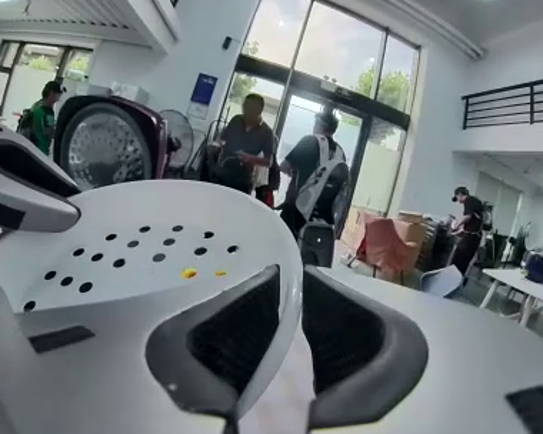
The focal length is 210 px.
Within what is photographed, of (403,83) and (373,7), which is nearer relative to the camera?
(373,7)

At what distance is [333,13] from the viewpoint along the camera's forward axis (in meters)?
2.746

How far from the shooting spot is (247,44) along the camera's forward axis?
2.785m

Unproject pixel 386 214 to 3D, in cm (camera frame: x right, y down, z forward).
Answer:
(227.1, 3.3, 398.6)

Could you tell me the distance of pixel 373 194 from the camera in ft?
12.690

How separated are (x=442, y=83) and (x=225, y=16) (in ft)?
14.491

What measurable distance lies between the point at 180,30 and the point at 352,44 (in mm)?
3043

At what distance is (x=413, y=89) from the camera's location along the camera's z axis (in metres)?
3.298

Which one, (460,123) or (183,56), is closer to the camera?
(183,56)

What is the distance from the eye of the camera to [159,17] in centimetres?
182.4

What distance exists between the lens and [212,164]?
2.755 m

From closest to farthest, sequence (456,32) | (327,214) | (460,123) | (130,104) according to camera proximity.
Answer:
(130,104) → (327,214) → (456,32) → (460,123)

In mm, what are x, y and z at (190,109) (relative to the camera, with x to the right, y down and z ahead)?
(-1216, -1510, 2799)

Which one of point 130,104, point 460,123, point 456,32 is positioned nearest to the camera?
point 130,104

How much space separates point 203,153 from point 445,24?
5073mm

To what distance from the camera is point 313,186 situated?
1.393 meters

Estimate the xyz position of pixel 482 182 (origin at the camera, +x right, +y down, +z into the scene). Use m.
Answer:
(5.108, -0.553, 3.842)

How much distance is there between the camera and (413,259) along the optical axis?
2.648m

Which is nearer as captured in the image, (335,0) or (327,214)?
(327,214)

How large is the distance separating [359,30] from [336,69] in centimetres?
106.3

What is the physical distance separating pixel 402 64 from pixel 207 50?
3.798m

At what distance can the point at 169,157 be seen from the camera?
7.772ft

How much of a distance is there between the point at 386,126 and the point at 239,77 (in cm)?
287.9
